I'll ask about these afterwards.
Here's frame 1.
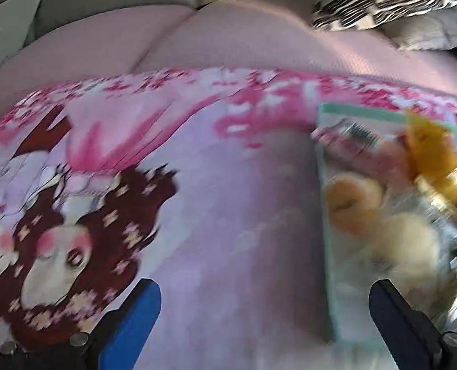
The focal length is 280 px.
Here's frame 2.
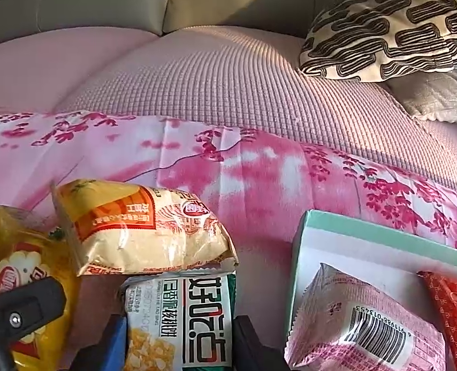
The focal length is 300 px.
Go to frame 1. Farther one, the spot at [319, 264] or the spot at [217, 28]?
The spot at [217, 28] is farther.
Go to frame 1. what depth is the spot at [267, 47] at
Somewhere near 423mm.
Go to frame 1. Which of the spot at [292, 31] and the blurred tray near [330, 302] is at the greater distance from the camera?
The spot at [292, 31].
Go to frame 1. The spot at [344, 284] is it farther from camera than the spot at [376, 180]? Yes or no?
no
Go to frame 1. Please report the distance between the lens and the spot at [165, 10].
Approximately 738mm.
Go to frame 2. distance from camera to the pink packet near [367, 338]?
Estimated at 102mm.
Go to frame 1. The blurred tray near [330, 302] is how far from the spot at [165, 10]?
904mm
